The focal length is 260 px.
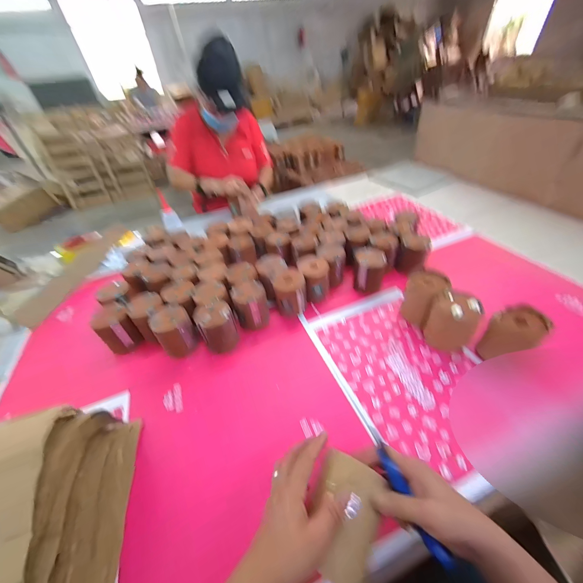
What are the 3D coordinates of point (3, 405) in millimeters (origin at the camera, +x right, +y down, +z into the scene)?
(-610, 242, 555)

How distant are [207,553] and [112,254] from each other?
89.1cm

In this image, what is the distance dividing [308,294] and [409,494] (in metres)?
0.444

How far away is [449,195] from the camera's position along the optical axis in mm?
1101

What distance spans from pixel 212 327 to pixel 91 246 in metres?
0.685

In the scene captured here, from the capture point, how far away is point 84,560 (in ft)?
1.142

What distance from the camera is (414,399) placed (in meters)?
0.496

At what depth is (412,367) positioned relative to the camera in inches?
21.45

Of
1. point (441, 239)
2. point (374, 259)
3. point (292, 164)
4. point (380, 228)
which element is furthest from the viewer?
point (292, 164)

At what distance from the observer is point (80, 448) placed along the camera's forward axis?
40.8 centimetres

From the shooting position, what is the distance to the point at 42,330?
0.715m

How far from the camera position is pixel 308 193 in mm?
1289

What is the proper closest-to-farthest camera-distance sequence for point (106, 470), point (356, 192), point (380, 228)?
1. point (106, 470)
2. point (380, 228)
3. point (356, 192)

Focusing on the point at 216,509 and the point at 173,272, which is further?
the point at 173,272

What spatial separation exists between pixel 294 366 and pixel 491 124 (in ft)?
4.284

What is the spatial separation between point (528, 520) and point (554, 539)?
0.048m

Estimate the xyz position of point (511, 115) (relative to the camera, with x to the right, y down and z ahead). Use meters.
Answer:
(0.847, -0.679, 1.009)

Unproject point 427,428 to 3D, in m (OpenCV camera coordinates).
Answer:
(0.236, 0.239, 0.456)

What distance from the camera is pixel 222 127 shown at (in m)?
1.062

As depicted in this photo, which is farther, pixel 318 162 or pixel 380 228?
pixel 318 162

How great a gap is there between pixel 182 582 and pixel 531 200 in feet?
5.333

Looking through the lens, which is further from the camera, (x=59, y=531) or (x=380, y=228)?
(x=380, y=228)

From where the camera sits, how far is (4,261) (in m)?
0.841
